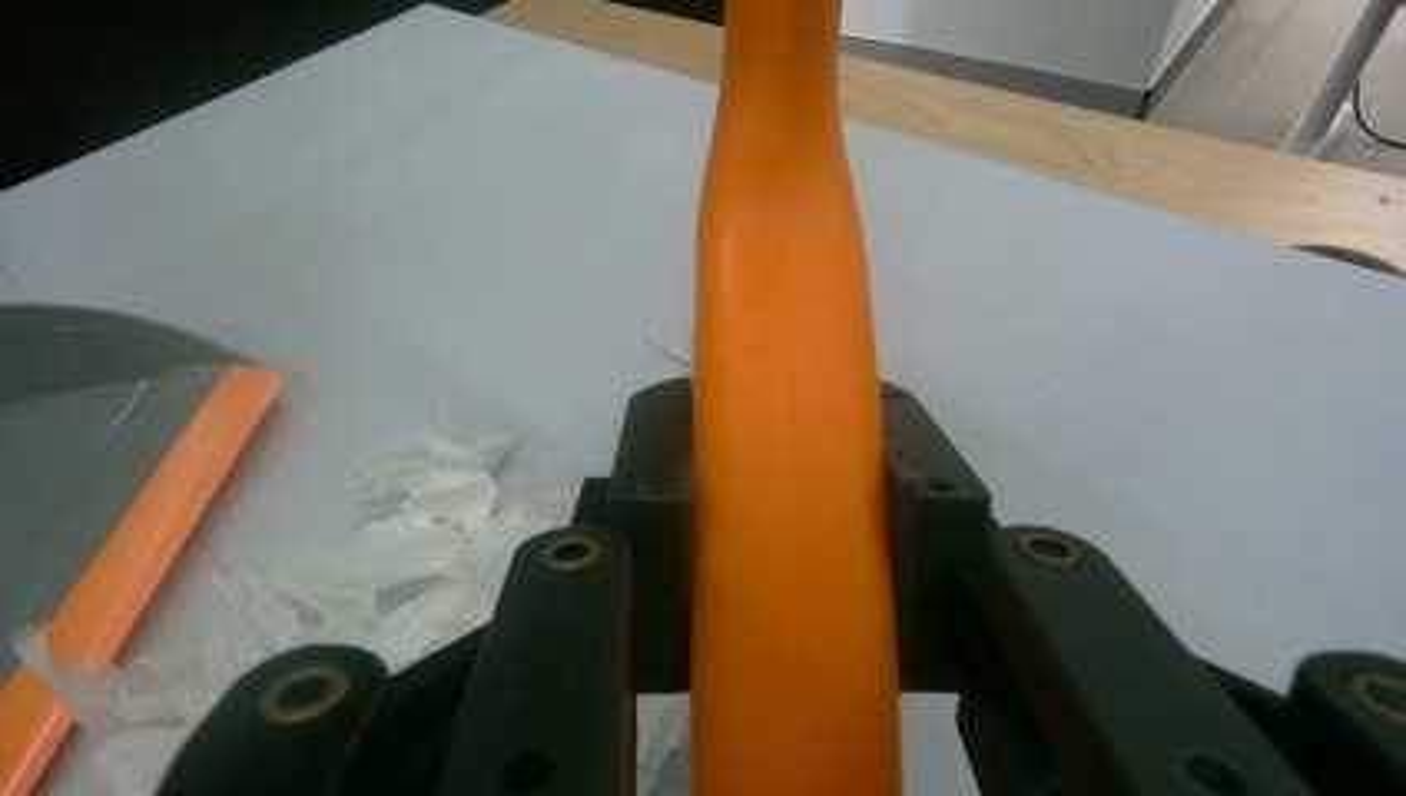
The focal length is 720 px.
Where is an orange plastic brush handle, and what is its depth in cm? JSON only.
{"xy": [794, 674], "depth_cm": 7.4}
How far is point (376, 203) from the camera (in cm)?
33.0
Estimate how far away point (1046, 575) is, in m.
0.067
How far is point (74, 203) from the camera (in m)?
0.362
